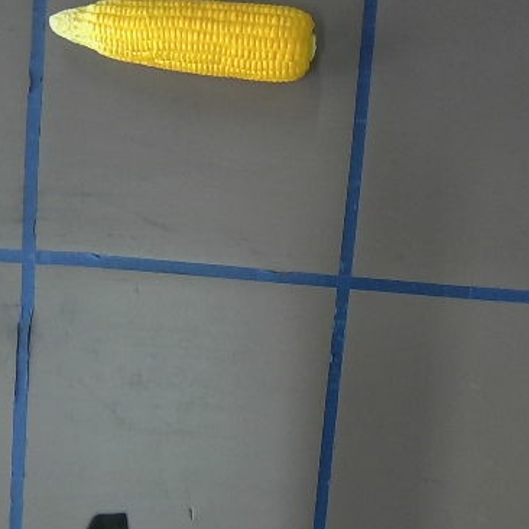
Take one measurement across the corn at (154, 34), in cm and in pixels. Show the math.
Real size ≈ 18.4 cm
Opposite edges: (50, 27), (314, 46)
Size in the image = sqrt((314 - 50)^2 + (46 - 27)^2) = 265 px
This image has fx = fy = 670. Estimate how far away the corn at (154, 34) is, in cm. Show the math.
Distance = focal length * real size / size in the image = 670 * 18.4 / 265 = 46.5 cm
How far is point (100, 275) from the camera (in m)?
0.508
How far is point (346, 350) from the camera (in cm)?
51.8
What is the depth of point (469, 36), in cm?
49.3
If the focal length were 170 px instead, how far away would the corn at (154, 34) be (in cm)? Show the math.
Distance = focal length * real size / size in the image = 170 * 18.4 / 265 = 11.8 cm
